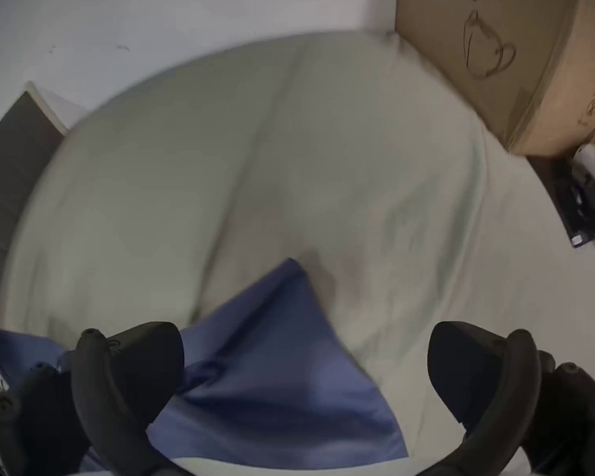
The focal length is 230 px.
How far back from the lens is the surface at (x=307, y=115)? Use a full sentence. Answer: The range from the camera to the surface at (x=307, y=115) is 0.284m.
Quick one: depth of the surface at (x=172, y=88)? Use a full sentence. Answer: From the lens, the surface at (x=172, y=88) is about 0.409m away.
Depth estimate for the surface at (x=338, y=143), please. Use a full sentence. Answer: From the viewpoint of this photo, the surface at (x=338, y=143) is 0.255m away.
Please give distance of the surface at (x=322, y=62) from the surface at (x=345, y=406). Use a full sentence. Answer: The 3D distance between the surface at (x=322, y=62) and the surface at (x=345, y=406) comes to 0.530m.
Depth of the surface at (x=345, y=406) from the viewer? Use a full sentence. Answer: The camera is separated from the surface at (x=345, y=406) by 0.145m.
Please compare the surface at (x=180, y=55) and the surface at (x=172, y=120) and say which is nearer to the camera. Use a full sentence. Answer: When the surface at (x=180, y=55) and the surface at (x=172, y=120) are compared by distance to the camera, the closer is the surface at (x=172, y=120).
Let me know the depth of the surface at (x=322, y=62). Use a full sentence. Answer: Seen from the camera, the surface at (x=322, y=62) lies at a depth of 0.359m.
